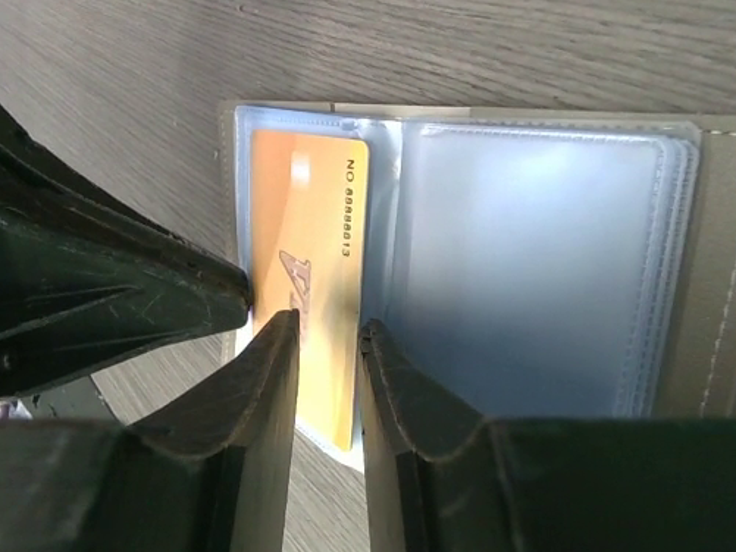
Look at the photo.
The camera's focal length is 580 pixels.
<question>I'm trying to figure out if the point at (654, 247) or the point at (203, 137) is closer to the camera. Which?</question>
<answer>the point at (654, 247)</answer>
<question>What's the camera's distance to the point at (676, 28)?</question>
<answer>4.0 in</answer>
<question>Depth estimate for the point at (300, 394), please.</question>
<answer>6.9 in</answer>
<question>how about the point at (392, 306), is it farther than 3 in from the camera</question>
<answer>yes</answer>
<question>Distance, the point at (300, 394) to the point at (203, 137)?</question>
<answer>4.2 in</answer>
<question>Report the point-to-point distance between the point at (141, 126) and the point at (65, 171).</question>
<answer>3.8 in</answer>
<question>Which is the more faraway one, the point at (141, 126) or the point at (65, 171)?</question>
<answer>the point at (141, 126)</answer>
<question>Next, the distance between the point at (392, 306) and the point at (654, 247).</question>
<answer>2.6 in</answer>
